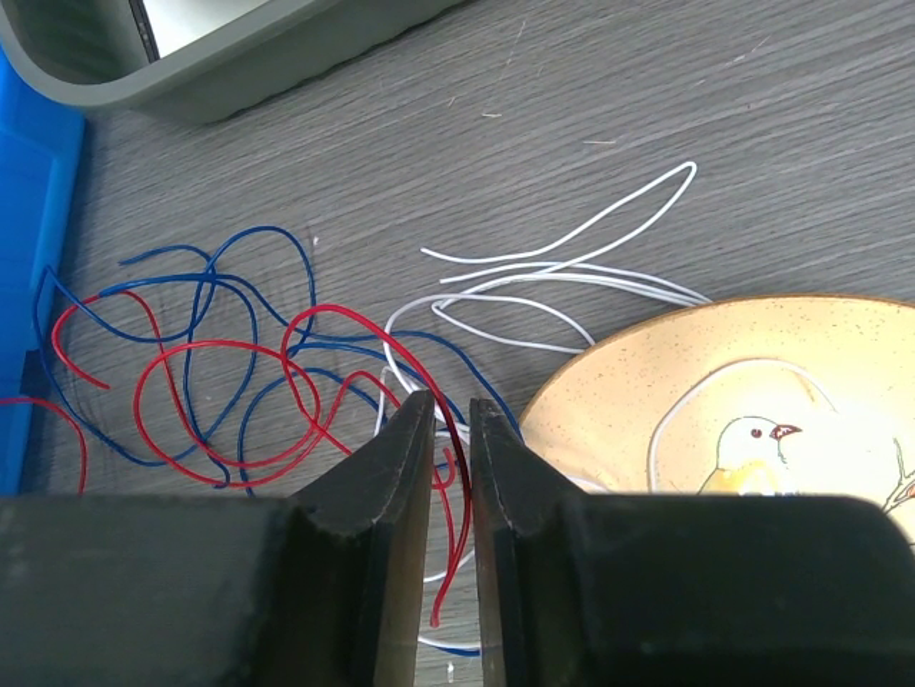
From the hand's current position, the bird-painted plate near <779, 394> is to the right.
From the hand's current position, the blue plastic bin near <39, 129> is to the left.
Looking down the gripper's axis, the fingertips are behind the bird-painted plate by 2.7 centimeters.
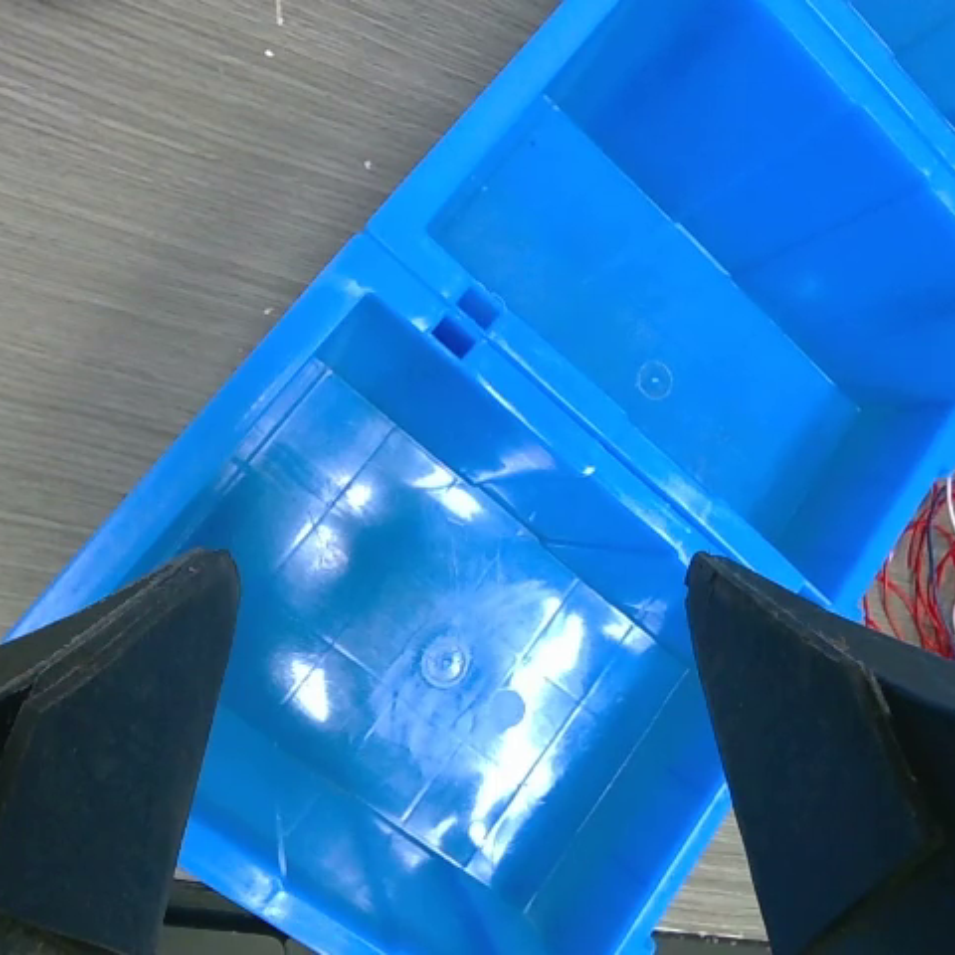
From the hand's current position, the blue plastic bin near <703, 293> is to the right.
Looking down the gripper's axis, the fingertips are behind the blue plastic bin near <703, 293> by 20.8 centimeters.
